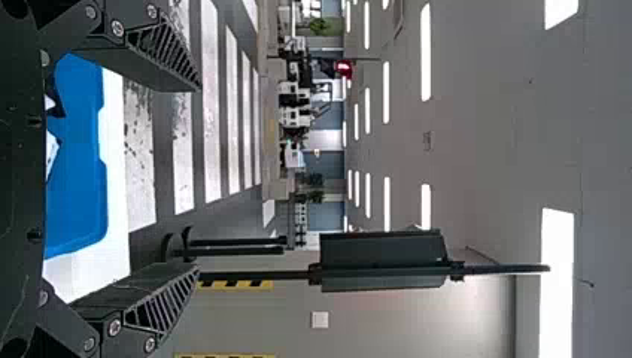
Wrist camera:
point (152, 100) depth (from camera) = 2.20 meters
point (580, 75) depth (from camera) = 1.80 meters
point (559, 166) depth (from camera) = 1.97 meters
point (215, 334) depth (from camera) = 2.43 meters
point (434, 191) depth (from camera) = 4.03 meters
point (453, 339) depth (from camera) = 2.43 meters
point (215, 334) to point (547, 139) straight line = 2.70 meters
